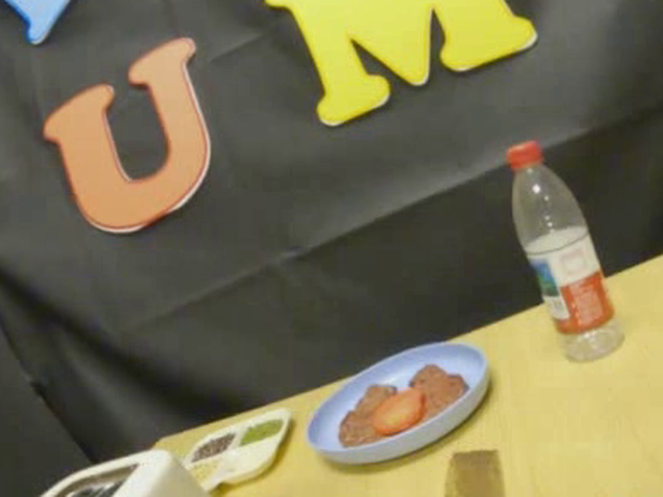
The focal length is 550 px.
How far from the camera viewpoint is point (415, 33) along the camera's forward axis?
0.79 metres

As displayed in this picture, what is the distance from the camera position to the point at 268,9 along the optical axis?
32.52 inches

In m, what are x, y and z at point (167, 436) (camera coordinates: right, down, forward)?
(-0.320, 0.371, 0.918)

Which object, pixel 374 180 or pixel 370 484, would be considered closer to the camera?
pixel 370 484

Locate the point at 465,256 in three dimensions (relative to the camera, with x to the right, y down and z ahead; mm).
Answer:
(199, 13, 813)

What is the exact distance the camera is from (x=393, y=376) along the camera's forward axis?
2.031ft

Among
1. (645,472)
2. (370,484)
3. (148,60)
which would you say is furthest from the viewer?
(148,60)

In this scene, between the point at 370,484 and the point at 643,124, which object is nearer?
the point at 370,484

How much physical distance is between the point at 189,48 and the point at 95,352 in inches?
23.93

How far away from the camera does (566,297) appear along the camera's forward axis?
1.509 ft

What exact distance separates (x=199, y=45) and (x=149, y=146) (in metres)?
0.20

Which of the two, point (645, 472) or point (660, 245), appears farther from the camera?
point (660, 245)

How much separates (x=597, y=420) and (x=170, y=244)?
72.1cm

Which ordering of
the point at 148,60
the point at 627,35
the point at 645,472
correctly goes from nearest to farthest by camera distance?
the point at 645,472, the point at 627,35, the point at 148,60

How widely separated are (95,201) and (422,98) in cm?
58.6

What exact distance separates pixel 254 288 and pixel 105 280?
0.28 metres

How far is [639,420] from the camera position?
0.33m

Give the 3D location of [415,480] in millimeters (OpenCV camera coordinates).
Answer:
(57, 213, 405)

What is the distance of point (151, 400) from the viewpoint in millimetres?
918

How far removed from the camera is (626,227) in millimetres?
759

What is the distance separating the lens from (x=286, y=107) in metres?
0.84

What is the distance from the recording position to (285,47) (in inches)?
32.70

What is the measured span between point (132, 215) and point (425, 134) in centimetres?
50.6
